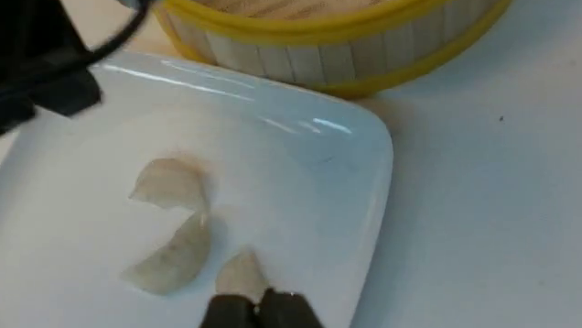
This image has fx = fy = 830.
Input: Need depth of the plate near x=311, y=139 from the camera.
Options: 49.1 centimeters | 92.8 centimeters
Output: 49.1 centimeters
Input: depth check: point x=68, y=27 beyond point x=564, y=266?
Options: No | Yes
Output: No
Input: What distance is the steamer basket near x=358, y=26 from the camera at?
Options: 74.2 centimeters | 27.3 centimeters | 16.5 centimeters | 45.0 centimeters
Output: 45.0 centimeters
Input: What's the camera depth reading for point x=576, y=103?
Options: 229.9 centimeters | 136.7 centimeters | 81.2 centimeters | 48.3 centimeters
Output: 48.3 centimeters
